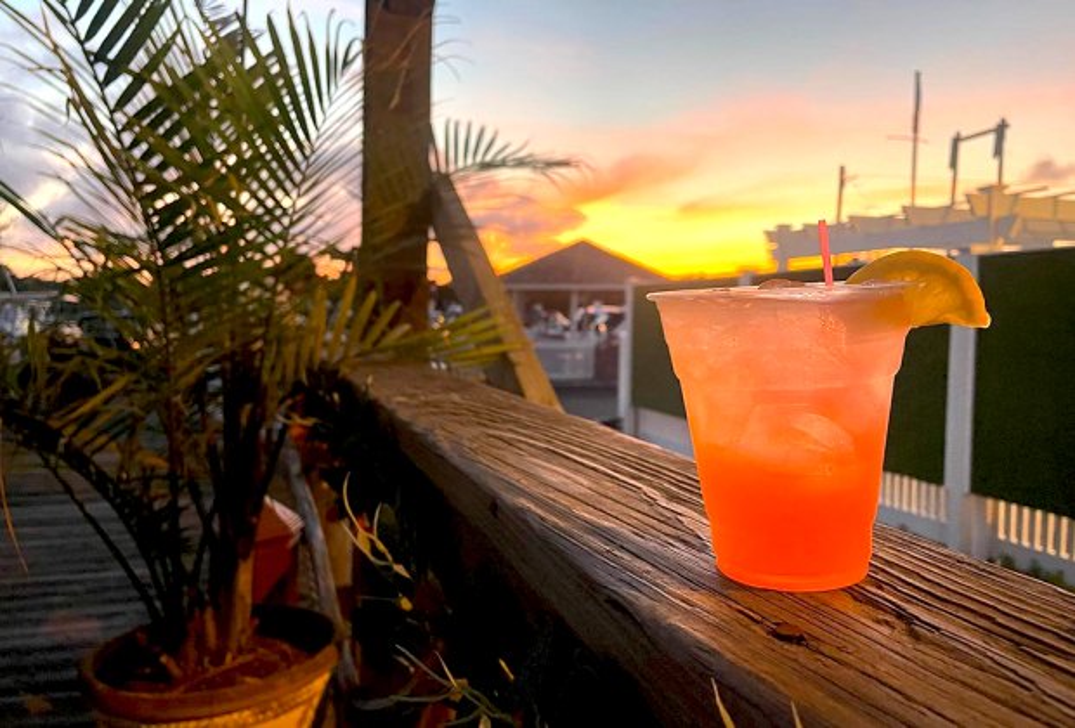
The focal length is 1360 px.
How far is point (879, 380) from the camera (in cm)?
48.8
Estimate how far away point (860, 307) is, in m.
0.468
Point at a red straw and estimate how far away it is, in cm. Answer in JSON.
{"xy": [826, 250], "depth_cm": 50.8}
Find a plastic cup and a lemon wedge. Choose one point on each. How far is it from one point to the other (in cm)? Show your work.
Plastic cup: pixel (788, 423), depth: about 47.9 cm
Lemon wedge: pixel (930, 288), depth: about 47.9 cm
Difference in the image plane: about 6.9 cm
Depth difference = 47.9 - 47.9 = 0.0 cm
Total distance = sqrt(difference in the image plane^2 + depth difference^2) = sqrt(6.9^2 + 0.0^2) = 6.9 cm
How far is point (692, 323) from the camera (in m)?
0.494
